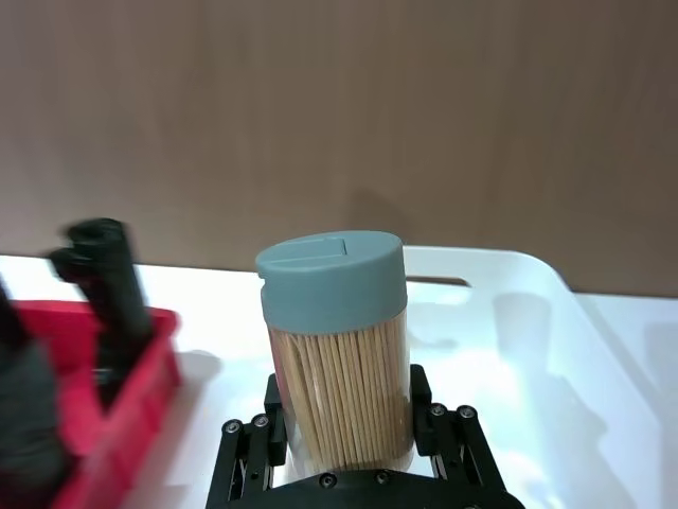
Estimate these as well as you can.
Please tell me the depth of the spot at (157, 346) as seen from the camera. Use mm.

326 millimeters

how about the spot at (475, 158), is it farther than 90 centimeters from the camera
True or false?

false

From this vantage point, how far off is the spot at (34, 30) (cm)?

40.1 centimeters

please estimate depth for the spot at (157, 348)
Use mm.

324 millimeters

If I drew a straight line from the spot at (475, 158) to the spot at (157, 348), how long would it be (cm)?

34.5 centimeters

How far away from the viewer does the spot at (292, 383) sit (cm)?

12.2 centimeters

